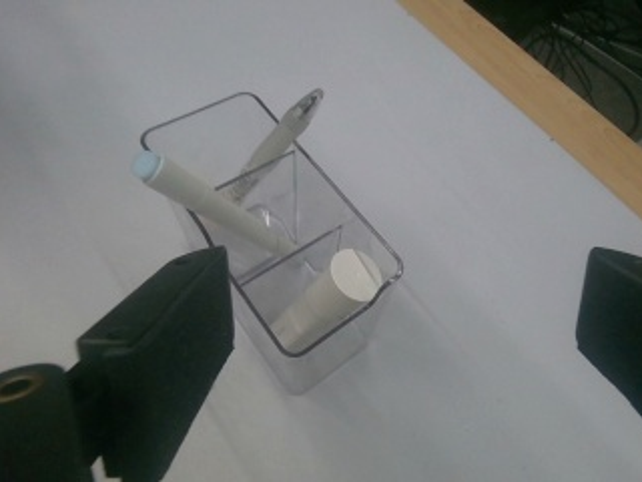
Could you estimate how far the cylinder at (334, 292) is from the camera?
19.7 cm.
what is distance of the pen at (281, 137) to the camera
20.9 cm.
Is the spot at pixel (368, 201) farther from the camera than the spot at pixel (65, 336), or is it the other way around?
The spot at pixel (368, 201).
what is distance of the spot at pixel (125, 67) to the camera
38.1 cm.
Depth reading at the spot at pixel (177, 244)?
30.0 cm.
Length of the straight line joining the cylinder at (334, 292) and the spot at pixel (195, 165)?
10.8 cm.
